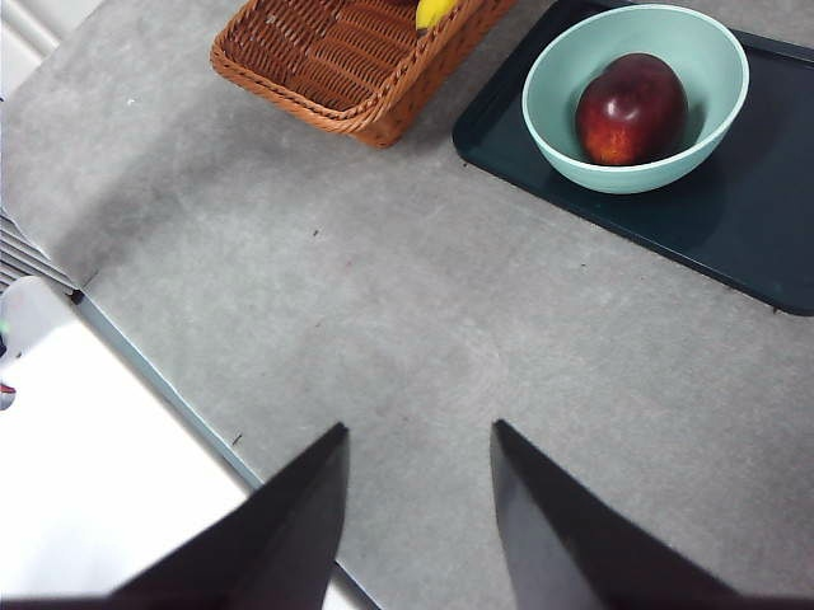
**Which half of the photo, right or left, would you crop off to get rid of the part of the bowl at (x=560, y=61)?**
right

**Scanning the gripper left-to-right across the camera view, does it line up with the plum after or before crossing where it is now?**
after

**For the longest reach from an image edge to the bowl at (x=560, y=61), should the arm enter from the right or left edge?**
left

